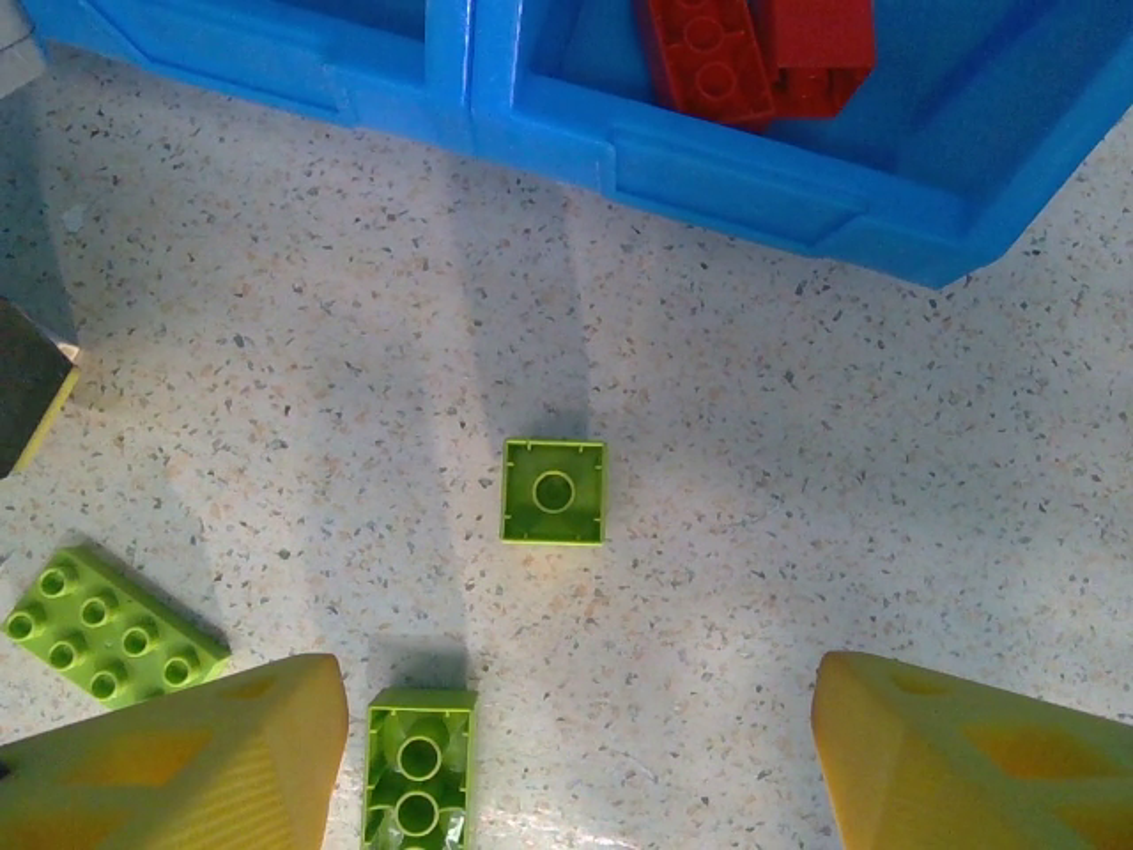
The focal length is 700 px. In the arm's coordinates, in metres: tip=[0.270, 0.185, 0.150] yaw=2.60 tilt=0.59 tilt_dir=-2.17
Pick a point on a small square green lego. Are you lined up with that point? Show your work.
Small square green lego: pixel (553, 491)
Going straight down, the gripper lands at: (563, 590)
Error right in the picture ≈ -0.004 m
Error up in the picture ≈ 0.032 m
Picture right, in the arm's axes = (cos(yaw), sin(yaw)) = (cos(2.60), sin(2.60)) = (-0.857, 0.516)
Picture up, in the arm's axes = (-sin(yaw), cos(yaw)) = (-0.516, -0.857)
Move = error right × picture right + error up × picture up = -0.004 × (-0.857, 0.516) + 0.032 × (-0.516, -0.857) = (-0.013, -0.029) m
Goal = tip + move = (0.270, 0.185) + (-0.013, -0.029) = (0.257, 0.156) m
Length of the move = √((-0.013)² + (-0.029)²) = 0.032 m
Lined up (within 0.02 m)? 0.032 ≥ 0.02, so no
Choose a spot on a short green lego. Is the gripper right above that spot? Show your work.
Short green lego: pixel (420, 767)
Going straight down, the gripper lands at: (563, 590)
Error right in the picture ≈ -0.045 m
Error up in the picture ≈ -0.050 m
Picture right, in the arm's axes = (cos(yaw), sin(yaw)) = (cos(2.60), sin(2.60)) = (-0.857, 0.516)
Picture up, in the arm's axes = (-sin(yaw), cos(yaw)) = (-0.516, -0.857)
Move = error right × picture right + error up × picture up = -0.045 × (-0.857, 0.516) + (-0.050) × (-0.516, -0.857) = (0.064, 0.020) m
Goal = tip + move = (0.270, 0.185) + (0.064, 0.020) = (0.334, 0.205) m
Length of the move = √(0.064² + 0.020²) = 0.067 m
Lined up (within 0.02 m)? 0.067 ≥ 0.02, so no
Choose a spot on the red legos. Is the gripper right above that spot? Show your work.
Red legos: pixel (760, 50)
Going straight down, the gripper lands at: (563, 590)
Error right in the picture ≈ 0.065 m
Error up in the picture ≈ 0.172 m
Picture right, in the arm's axes = (cos(yaw), sin(yaw)) = (cos(2.60), sin(2.60)) = (-0.857, 0.516)
Picture up, in the arm's axes = (-sin(yaw), cos(yaw)) = (-0.516, -0.857)
Move = error right × picture right + error up × picture up = 0.065 × (-0.857, 0.516) + 0.172 × (-0.516, -0.857) = (-0.144, -0.114) m
Goal = tip + move = (0.270, 0.185) + (-0.144, -0.114) = (0.126, 0.071) m
Length of the move = √((-0.144)² + (-0.114)²) = 0.184 m
Lined up (within 0.02 m)? 0.184 ≥ 0.02, so no
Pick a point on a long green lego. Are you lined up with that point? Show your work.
Long green lego: pixel (112, 624)
Going straight down, the gripper lands at: (563, 590)
Error right in the picture ≈ -0.143 m
Error up in the picture ≈ -0.008 m
Picture right, in the arm's axes = (cos(yaw), sin(yaw)) = (cos(2.60), sin(2.60)) = (-0.857, 0.516)
Picture up, in the arm's axes = (-sin(yaw), cos(yaw)) = (-0.516, -0.857)
Move = error right × picture right + error up × picture up = -0.143 × (-0.857, 0.516) + (-0.008) × (-0.516, -0.857) = (0.127, -0.067) m
Goal = tip + move = (0.270, 0.185) + (0.127, -0.067) = (0.397, 0.118) m
Length of the move = √(0.127² + (-0.067)²) = 0.144 m
Lined up (within 0.02 m)? 0.144 ≥ 0.02, so no
